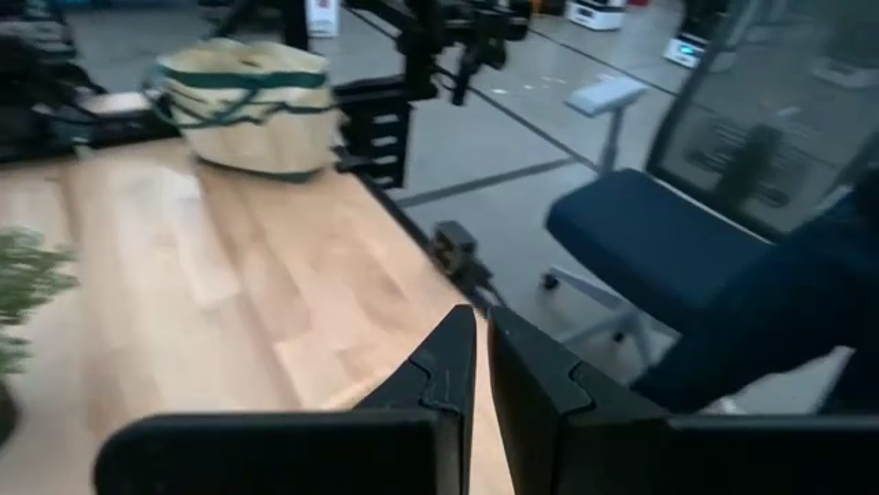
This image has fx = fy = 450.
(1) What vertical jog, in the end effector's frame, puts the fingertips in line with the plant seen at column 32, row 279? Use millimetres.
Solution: 54 millimetres down
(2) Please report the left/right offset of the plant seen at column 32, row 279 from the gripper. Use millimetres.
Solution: 264 millimetres to the left
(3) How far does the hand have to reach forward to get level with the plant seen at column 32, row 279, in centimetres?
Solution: approximately 15.2 centimetres
